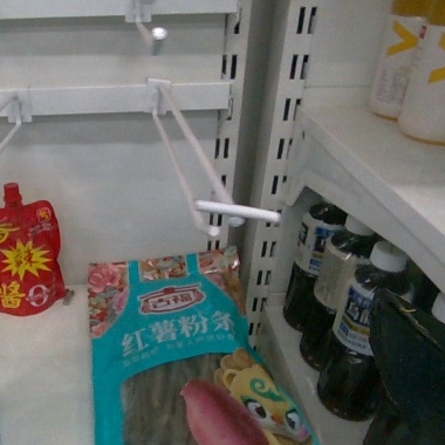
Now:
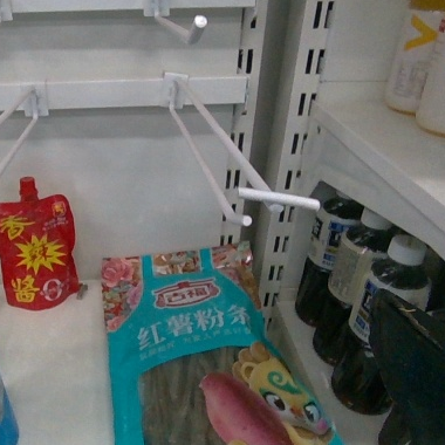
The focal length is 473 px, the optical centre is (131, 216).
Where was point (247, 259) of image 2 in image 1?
[234, 264]
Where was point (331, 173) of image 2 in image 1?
[316, 179]
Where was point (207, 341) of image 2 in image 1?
[191, 347]
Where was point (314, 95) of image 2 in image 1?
[299, 100]
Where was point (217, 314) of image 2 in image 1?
[201, 320]
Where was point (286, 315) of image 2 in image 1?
[274, 320]
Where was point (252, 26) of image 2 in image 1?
[235, 31]
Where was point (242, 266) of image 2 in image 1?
[229, 271]
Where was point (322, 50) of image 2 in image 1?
[306, 56]
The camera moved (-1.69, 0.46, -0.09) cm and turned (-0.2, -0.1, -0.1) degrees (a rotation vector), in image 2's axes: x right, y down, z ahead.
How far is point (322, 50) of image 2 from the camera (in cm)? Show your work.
Match in image 1: (306, 56)
Lens distortion: small
Without the rotation = (306, 56) rotated by (0.2, 0.1, 0.1) degrees = (307, 54)
Disparity in x = 307 - 322 = -15 px
Pixels from centre = 307 - 131 = 176 px
Depth = (focal length * move right - pixels from centre * move ahead) / disparity = (473 * (-1.69) - 176 * (-0.09)) / (-15) = (-799.37 - (-15.84)) / (-15) = -783.53 / (-15) = 52.2 cm
